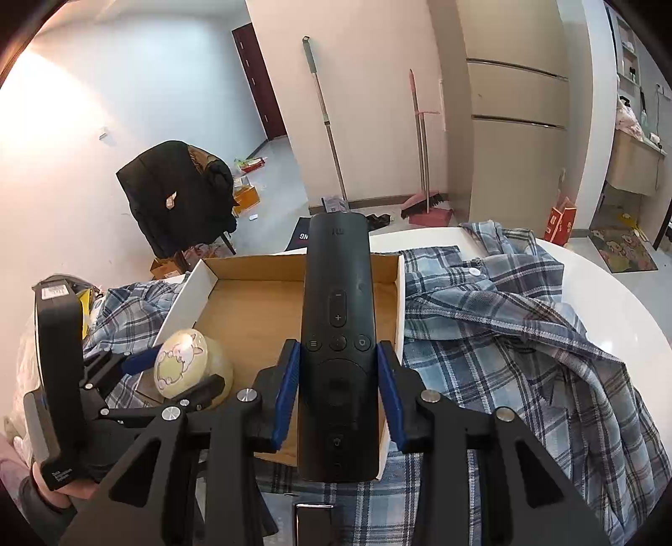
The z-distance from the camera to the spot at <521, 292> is twenty centimetres.
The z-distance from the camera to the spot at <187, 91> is one hundred eighty-eight centimetres.
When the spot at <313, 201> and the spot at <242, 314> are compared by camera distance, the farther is the spot at <313, 201>.
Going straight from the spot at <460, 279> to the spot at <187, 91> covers three hundred twelve centimetres.
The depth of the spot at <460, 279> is twenty-three centimetres.
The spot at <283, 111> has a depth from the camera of one hundred twenty-six centimetres.
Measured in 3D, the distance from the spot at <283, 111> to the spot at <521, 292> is one hundred fifty-four centimetres.
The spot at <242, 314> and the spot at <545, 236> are one hundred fifty-nine centimetres apart.
